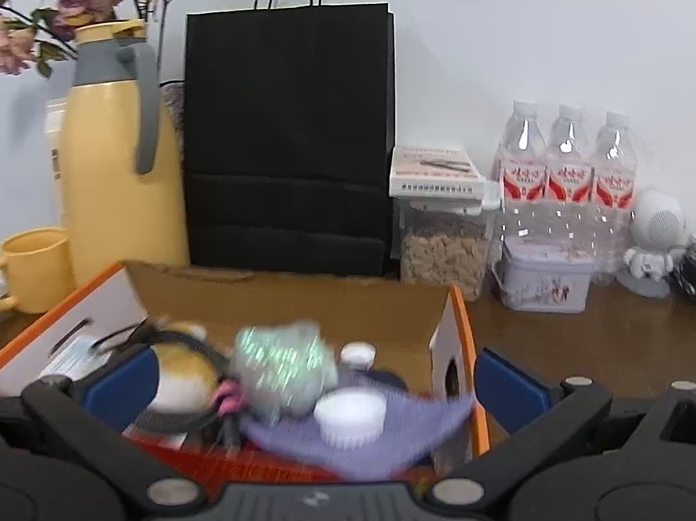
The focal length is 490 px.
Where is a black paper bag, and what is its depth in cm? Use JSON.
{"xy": [289, 93], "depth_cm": 53.0}
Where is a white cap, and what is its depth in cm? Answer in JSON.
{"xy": [351, 416], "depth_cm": 25.9}
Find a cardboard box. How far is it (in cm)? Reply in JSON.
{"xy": [420, 331], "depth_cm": 43.3}
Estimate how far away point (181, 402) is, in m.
0.297
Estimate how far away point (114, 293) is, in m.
0.439
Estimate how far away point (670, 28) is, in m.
0.478
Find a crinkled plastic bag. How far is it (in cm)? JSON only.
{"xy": [282, 369], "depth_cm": 27.4}
